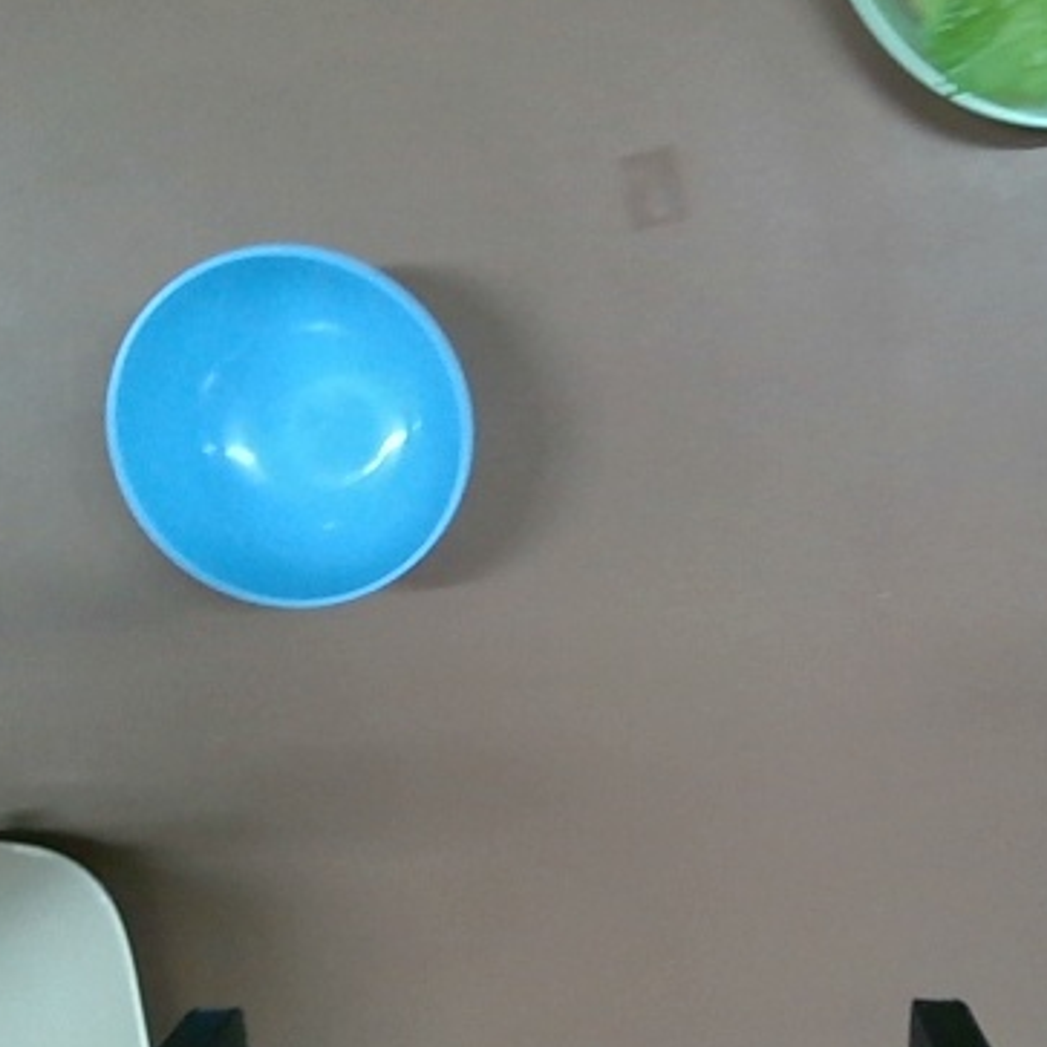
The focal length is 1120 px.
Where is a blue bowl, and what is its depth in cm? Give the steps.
Location: (289, 405)
Edges: (108, 426), (471, 426)
Size in the image = 471 - 108 = 363 px
Actual size ~ 13.6 cm
Depth = focal length * actual size / size in the image = 1120 * 13.6 / 363 = 42.0 cm
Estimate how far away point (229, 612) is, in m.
0.488
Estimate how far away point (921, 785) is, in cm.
52.2
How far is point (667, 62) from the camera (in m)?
0.452
